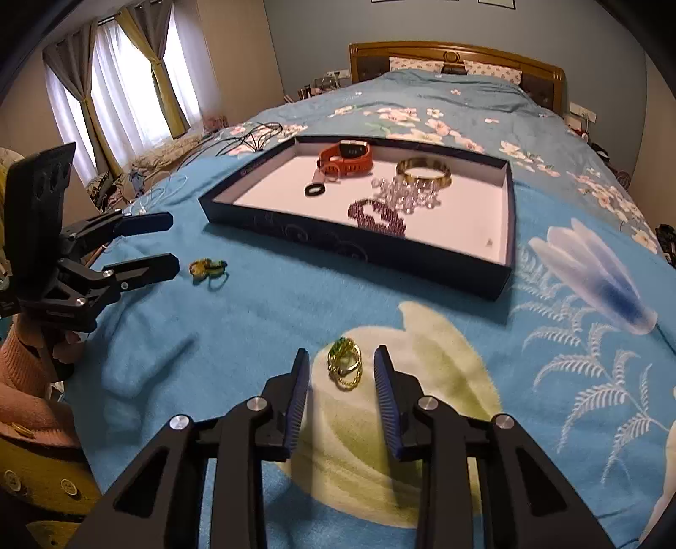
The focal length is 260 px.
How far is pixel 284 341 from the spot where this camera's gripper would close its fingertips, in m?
0.043

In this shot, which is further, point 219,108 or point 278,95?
point 278,95

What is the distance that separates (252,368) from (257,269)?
0.084 meters

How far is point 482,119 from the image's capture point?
73.5 centimetres

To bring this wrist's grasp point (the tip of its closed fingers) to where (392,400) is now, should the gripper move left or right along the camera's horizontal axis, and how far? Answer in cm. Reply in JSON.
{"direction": "right", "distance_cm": 1.8}

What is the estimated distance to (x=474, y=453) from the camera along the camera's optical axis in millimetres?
63

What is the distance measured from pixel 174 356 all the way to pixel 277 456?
136 mm

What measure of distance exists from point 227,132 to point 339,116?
2.150 ft

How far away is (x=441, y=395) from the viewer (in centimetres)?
11.8

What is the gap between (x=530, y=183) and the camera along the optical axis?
37.9cm

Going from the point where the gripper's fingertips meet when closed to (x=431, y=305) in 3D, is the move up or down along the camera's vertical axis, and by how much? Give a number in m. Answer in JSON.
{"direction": "up", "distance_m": 0.029}

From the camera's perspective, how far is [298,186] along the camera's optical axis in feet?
0.908

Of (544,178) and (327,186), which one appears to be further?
(544,178)

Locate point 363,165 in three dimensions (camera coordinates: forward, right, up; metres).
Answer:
(0.269, 0.028, 0.144)

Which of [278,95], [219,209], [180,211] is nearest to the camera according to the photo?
[219,209]

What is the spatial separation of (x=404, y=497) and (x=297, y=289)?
0.144 metres

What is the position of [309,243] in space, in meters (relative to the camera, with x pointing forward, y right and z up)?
(0.203, -0.024, 0.039)

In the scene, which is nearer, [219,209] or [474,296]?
[474,296]

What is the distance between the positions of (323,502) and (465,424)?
7.6 centimetres

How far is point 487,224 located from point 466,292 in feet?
0.283

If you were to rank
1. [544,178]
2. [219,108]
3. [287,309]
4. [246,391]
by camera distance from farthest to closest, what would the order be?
[219,108] > [544,178] > [287,309] > [246,391]

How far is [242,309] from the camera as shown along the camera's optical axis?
174 millimetres

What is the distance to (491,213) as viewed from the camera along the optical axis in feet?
0.674

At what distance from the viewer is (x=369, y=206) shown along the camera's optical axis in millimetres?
230

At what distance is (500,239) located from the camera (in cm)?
18.0

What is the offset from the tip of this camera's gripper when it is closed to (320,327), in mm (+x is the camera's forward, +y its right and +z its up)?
(27, -12, 15)

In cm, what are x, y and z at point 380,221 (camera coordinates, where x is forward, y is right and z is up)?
(21.4, 3.5, 6.1)
